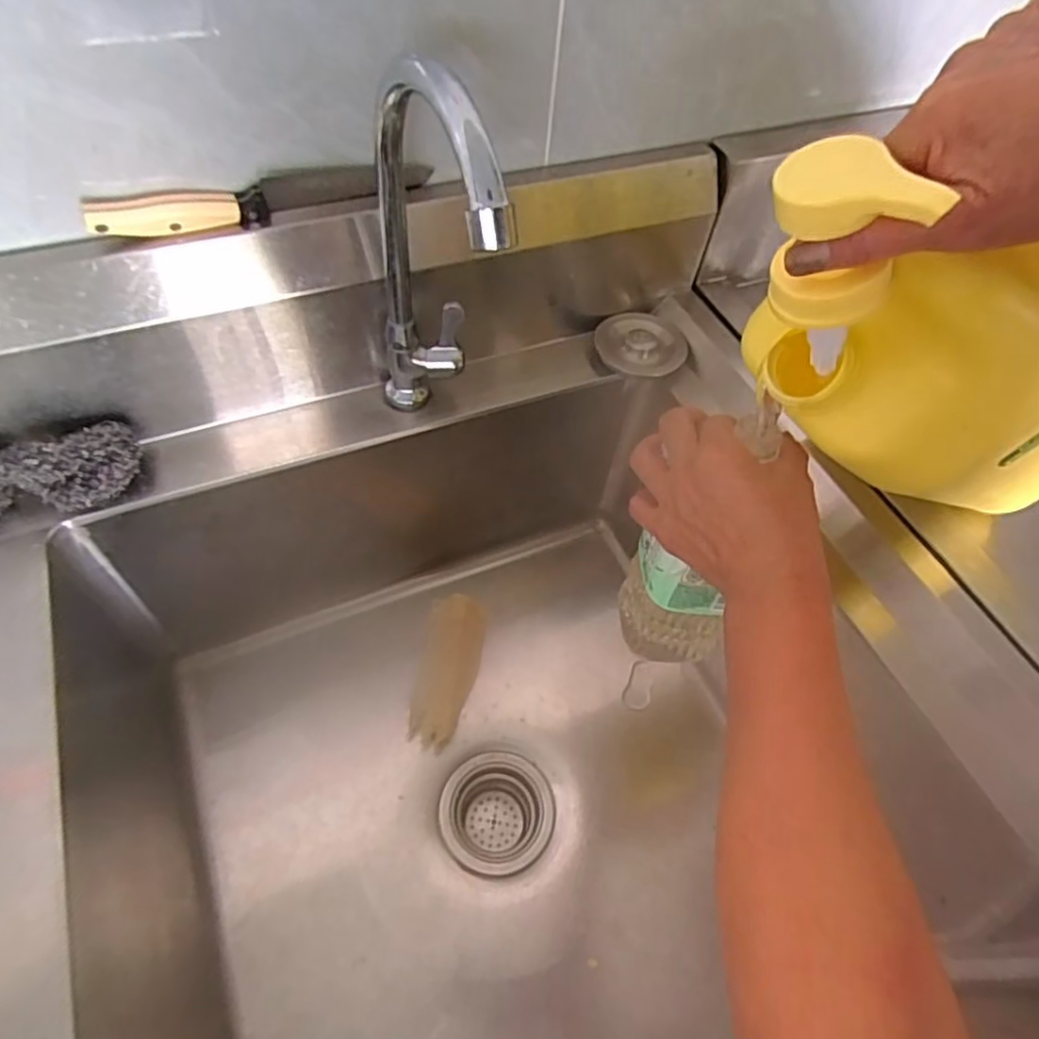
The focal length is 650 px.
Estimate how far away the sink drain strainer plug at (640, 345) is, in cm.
60.5
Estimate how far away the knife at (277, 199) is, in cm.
44.6
